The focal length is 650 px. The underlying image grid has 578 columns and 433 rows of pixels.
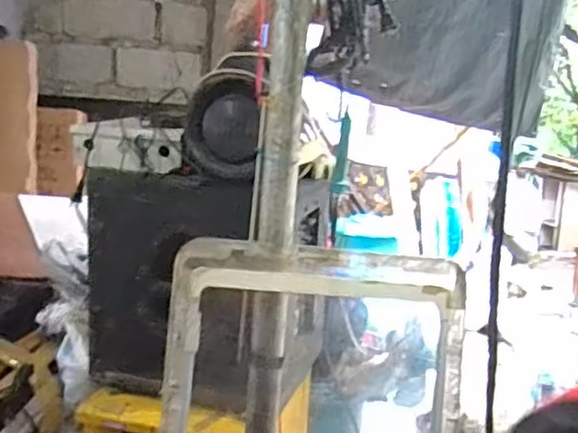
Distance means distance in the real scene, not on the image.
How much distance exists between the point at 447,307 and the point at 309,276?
19.1 cm

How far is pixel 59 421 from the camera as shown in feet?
4.47

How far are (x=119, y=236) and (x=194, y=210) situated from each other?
0.15 meters

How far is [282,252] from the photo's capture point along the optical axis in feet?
2.90

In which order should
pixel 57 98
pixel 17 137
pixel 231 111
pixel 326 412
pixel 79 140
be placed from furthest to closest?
1. pixel 57 98
2. pixel 17 137
3. pixel 326 412
4. pixel 79 140
5. pixel 231 111

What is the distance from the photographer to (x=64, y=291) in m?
1.56

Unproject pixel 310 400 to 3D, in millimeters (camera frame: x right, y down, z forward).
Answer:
(52, 452, 1585)

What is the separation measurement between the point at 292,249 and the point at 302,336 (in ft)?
1.50

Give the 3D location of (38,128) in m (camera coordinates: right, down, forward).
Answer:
(-0.957, -0.335, 2.511)

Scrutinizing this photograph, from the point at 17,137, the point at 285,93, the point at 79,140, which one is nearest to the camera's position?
the point at 285,93

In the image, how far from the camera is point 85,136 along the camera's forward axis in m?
1.25

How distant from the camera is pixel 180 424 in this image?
857 millimetres

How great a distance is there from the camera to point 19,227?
1756 mm

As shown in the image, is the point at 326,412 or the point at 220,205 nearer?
the point at 220,205

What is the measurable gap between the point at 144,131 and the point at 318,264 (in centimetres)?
51.2

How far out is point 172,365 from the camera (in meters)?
0.86

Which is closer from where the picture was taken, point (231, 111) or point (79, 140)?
point (231, 111)

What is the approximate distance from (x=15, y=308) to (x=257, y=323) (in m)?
0.79

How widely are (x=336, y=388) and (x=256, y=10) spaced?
3.119ft

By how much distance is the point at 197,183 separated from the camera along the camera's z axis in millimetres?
1155

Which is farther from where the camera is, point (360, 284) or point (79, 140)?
point (79, 140)

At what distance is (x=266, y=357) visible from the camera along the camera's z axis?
92.4cm

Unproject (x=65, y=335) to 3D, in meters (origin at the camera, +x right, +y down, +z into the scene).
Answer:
(-0.484, 0.258, 1.416)
